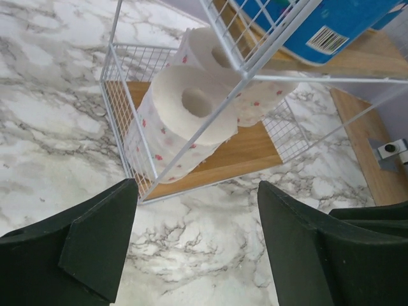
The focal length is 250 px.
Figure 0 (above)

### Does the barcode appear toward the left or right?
right

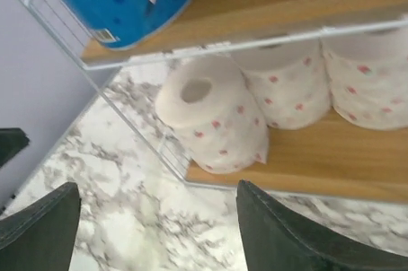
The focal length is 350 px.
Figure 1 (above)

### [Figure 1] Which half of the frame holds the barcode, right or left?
left

